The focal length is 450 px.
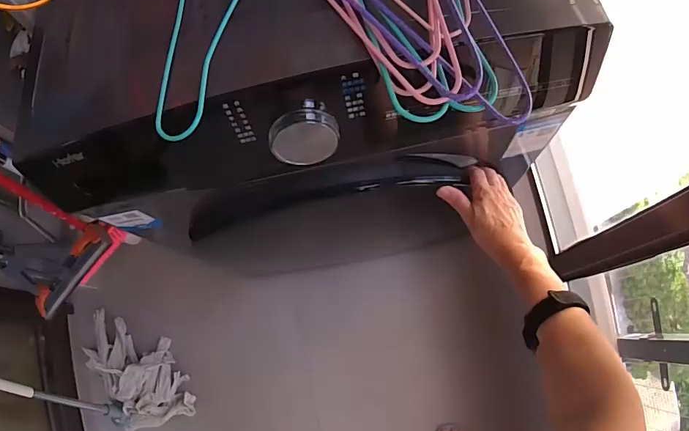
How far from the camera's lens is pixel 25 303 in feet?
3.618

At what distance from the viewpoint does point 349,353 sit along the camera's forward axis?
1053mm

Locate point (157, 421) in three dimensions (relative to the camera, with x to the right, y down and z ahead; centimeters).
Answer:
(-51.0, 54.7, 104.6)

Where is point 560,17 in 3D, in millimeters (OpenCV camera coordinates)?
(188, -177, 337)

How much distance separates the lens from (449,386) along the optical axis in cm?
102.3

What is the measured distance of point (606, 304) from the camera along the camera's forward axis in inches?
31.51

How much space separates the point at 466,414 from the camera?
1.012 meters

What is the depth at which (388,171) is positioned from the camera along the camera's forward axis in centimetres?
51.3

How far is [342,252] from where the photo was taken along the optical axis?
1040 mm

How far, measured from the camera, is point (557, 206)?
81.1 cm

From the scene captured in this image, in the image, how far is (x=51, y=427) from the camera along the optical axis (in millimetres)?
1054
